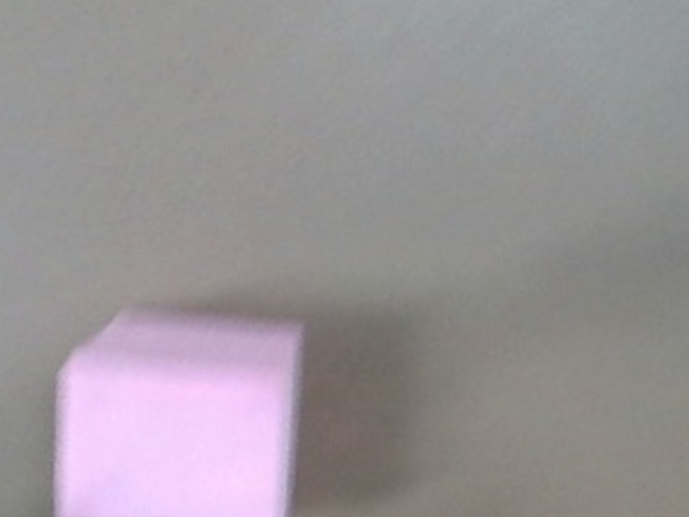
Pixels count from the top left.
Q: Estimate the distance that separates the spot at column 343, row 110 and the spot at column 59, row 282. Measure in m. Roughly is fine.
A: ~0.11 m
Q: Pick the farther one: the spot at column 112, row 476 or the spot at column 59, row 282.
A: the spot at column 59, row 282
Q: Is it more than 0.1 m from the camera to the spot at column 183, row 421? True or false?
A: true
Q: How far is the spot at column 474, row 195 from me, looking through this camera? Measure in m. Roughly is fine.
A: ~0.30 m
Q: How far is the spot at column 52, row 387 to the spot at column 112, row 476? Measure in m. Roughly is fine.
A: ~0.07 m
